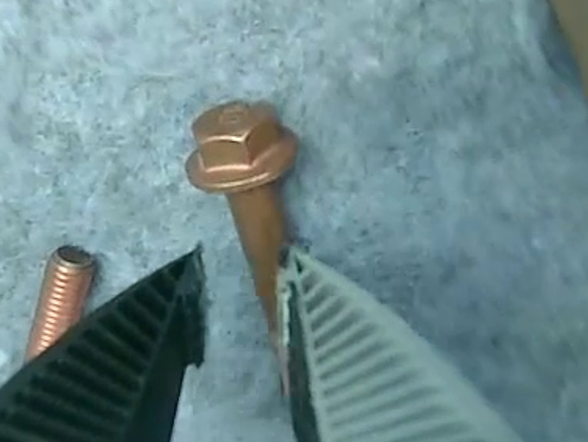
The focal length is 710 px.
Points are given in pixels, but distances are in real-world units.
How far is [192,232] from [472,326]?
0.062 m

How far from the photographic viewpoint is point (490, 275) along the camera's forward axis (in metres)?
0.148

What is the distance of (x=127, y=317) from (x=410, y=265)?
6.0cm

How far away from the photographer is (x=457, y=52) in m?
0.127

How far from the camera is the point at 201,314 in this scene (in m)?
0.125

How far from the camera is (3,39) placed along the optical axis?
0.403 ft

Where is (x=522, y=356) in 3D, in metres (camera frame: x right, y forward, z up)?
(0.048, 0.158, -0.028)

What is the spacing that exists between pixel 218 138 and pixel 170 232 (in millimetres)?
30

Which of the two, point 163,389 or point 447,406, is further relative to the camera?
point 163,389

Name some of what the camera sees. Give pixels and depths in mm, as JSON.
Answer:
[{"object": "bolt", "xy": [240, 159], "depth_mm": 120}]

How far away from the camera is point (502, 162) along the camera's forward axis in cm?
13.7

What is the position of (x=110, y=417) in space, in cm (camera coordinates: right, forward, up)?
(-2.4, 9.4, -2.6)

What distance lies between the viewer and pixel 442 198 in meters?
0.140

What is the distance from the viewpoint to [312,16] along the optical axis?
0.403 feet

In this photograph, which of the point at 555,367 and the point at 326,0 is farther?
the point at 555,367

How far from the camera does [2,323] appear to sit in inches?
5.93

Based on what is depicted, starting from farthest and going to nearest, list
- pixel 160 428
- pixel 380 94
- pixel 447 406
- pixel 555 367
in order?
pixel 555 367 → pixel 380 94 → pixel 160 428 → pixel 447 406

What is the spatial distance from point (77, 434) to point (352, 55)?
3.04 inches
